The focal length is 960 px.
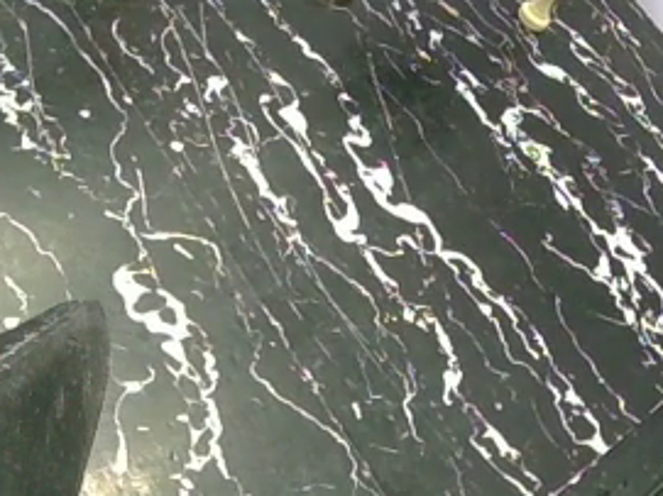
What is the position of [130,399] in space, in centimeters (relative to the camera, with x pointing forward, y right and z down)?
(42.1, -8.5, 6.5)

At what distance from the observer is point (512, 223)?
1.947 ft

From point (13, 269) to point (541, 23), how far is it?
1.504ft

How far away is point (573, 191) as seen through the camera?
0.64m

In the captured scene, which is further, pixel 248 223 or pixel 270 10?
pixel 270 10

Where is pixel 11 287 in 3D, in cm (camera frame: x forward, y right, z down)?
(42.5, -13.8, 1.7)

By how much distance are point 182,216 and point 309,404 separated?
113mm

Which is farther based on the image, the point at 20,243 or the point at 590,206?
the point at 590,206

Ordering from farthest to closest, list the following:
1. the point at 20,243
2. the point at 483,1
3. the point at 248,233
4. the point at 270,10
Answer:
1. the point at 483,1
2. the point at 270,10
3. the point at 248,233
4. the point at 20,243

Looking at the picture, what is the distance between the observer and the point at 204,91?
0.54 metres

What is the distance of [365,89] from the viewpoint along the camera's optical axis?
0.60m

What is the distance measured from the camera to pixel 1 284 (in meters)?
0.42

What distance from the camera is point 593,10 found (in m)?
0.78

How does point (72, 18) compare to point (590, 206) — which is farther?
point (590, 206)

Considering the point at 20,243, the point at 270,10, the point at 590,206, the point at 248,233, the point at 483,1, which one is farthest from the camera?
the point at 483,1

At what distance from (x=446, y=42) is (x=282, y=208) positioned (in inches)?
8.64

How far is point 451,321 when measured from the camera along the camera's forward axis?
1.728 ft

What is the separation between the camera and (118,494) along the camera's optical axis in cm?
39.7

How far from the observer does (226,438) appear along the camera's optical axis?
1.415ft

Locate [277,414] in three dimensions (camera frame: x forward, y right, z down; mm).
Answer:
(449, -24, 77)

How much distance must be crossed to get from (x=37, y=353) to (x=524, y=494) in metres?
0.40

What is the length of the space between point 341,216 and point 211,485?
0.575 ft

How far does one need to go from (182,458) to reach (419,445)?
0.12 metres
